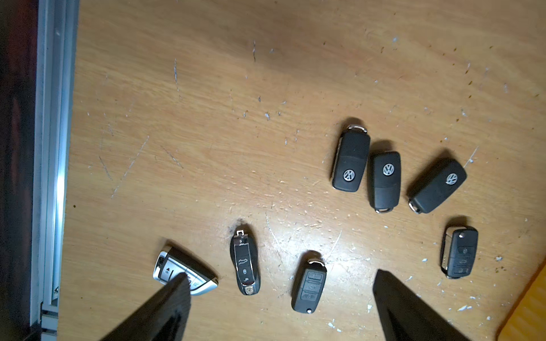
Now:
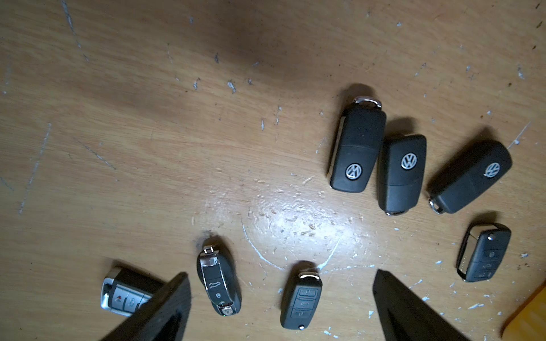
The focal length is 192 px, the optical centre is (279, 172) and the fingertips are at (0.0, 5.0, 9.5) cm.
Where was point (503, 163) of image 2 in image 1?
[459, 174]
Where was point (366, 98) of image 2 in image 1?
[356, 125]
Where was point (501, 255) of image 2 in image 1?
[473, 252]
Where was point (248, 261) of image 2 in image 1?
[268, 247]
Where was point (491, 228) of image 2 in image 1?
[462, 228]
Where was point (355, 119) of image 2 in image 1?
[349, 138]
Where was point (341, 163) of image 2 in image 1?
[339, 169]
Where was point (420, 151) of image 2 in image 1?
[396, 162]
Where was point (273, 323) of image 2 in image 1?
[285, 311]
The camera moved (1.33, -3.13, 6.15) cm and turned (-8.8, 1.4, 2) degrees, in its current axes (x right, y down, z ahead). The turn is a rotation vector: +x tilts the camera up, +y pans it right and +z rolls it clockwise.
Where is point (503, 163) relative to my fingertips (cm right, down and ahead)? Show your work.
Match in image 1: (459, 174)
Lens distortion: small
Corrected for the turn = (459, 174) rotated by (8.8, -1.4, -2) degrees = (452, 138)
Parallax in x = 452 - 503 = -51 px
Pixels from centre = 452 - 279 = 173 px
Depth = (focal length · move right - pixels from centre · move ahead) / parallax = (192 · 1.33 - 173 · 6.15) / (-51) = (255.36 - 1063.95) / (-51) = -808.59 / (-51) = 15.9 cm
Right of the camera = (x - centre x) · depth / focal length = (503 - 279) · 15.9 / 192 = 18.6 cm
Down from the camera = (y - centre y) · depth / focal length = (163 - 172) · 15.9 / 192 = -0.7 cm
Offset = (right, down, depth) - fingertips = (18.6, -0.7, 15.9) - (0.0, 5.0, 9.5) = (18.6, -5.7, 6.4) cm
Is that point where the fingertips would close? no
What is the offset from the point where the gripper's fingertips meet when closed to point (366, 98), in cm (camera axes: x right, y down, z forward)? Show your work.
Match in image 1: (356, 125)
Lens distortion: small
Corrected for the turn = (356, 125) rotated by (8.8, -1.4, -2) degrees = (352, 90)
Parallax in x = 352 - 366 = -14 px
Pixels from centre = 352 - 279 = 73 px
Depth = (focal length · move right - pixels from centre · move ahead) / parallax = (192 · 1.33 - 73 · 6.15) / (-14) = (255.36 - 448.95) / (-14) = -193.59 / (-14) = 13.8 cm
Right of the camera ≈ 6.3 cm
Down from the camera ≈ -5.0 cm
Offset = (right, down, depth) - fingertips = (6.3, -5.0, 13.8) - (0.0, 5.0, 9.5) = (6.3, -10.0, 4.3) cm
Is that point where the fingertips would close? no
